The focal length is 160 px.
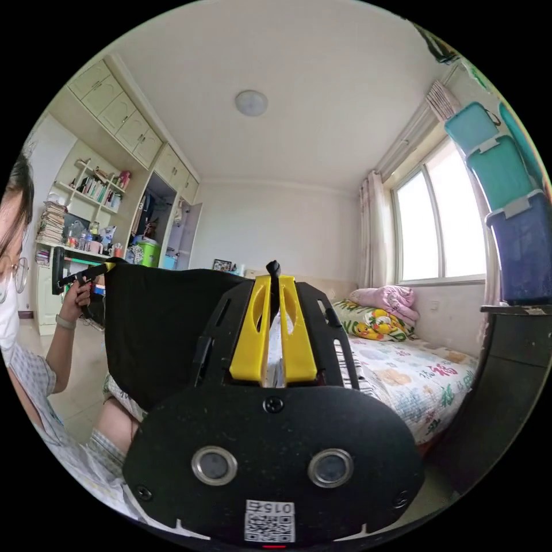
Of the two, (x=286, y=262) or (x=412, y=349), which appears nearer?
(x=412, y=349)

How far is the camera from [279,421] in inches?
1.52

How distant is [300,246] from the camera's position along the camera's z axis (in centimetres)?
300.4

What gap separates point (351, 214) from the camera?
2.98m

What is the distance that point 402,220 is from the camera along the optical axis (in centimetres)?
198.4

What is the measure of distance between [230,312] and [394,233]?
287.6 cm

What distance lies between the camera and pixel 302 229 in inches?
118.48

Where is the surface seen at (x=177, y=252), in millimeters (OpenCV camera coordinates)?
(-2079, -535, 3031)

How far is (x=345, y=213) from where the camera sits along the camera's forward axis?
9.791ft

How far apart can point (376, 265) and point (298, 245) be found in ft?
4.75

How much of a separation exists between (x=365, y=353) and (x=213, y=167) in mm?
3812

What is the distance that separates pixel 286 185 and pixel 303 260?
64.24 inches

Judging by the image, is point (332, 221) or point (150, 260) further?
point (332, 221)

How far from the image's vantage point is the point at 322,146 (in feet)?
6.50

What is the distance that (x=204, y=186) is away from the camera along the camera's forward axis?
3114 mm

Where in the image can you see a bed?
(414,374)

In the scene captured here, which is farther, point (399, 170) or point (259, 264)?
point (259, 264)

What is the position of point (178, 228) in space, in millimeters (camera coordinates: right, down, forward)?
(-2087, -1053, 2994)
